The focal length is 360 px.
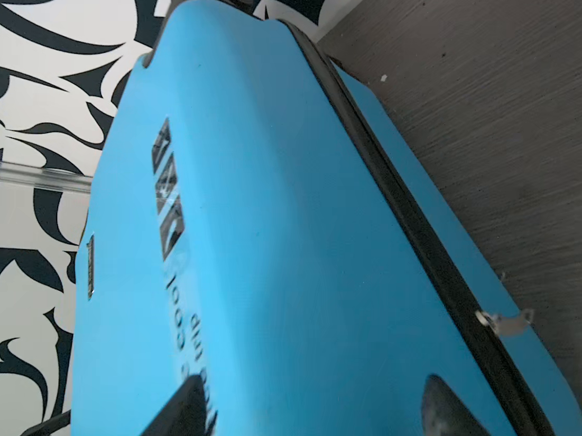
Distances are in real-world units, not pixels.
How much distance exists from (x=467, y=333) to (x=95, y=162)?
828 millimetres

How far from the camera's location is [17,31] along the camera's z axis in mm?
466

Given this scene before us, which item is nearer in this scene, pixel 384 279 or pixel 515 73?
pixel 384 279

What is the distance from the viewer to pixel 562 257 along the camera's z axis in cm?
21.9

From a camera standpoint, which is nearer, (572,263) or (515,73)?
(572,263)

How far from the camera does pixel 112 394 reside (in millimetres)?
223

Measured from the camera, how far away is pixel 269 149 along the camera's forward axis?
0.165 m

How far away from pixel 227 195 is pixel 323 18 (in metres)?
0.390

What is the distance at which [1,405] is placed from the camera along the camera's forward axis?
0.713 meters

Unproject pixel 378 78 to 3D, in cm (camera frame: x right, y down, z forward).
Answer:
(9.2, -13.7, 35.7)

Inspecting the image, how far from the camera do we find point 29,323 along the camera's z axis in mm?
763

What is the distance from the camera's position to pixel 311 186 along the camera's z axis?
0.162m

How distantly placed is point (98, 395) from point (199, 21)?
230 mm

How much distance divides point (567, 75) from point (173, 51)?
260 mm

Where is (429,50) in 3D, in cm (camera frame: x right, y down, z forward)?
(12.9, -14.7, 31.2)

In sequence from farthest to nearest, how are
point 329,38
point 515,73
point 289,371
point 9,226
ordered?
point 9,226 → point 329,38 → point 515,73 → point 289,371

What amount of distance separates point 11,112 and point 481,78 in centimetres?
71.3

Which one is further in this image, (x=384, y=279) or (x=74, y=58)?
(x=74, y=58)

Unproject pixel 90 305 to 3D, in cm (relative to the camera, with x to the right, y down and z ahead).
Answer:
(-15.1, 6.1, 28.9)

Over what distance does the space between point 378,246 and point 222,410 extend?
0.282 feet

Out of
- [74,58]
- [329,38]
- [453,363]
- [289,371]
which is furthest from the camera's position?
[74,58]

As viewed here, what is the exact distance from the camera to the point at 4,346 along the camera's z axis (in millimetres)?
734

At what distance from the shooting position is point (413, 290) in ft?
0.511
